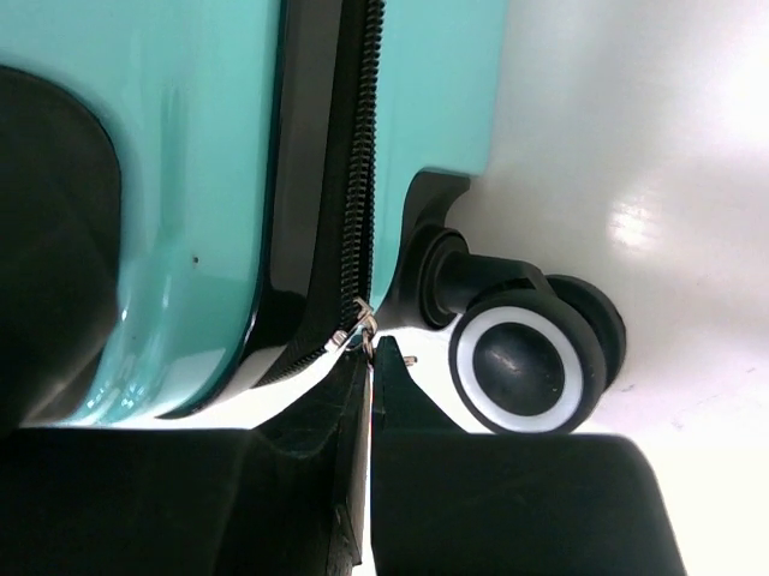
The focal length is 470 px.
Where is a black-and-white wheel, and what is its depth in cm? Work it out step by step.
Pixel: (524, 366)
Edges: (449, 361), (604, 361)
Span in pixels = 604 - 449 = 155 px
Physical span: about 5.6 cm
Distance = focal length * physical span / span in pixels = 470 * 5.6 / 155 = 17.0 cm
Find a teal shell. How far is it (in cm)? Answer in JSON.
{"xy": [180, 144], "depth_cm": 9.5}
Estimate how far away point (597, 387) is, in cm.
15.9
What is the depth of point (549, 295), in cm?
17.0
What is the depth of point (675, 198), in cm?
17.1
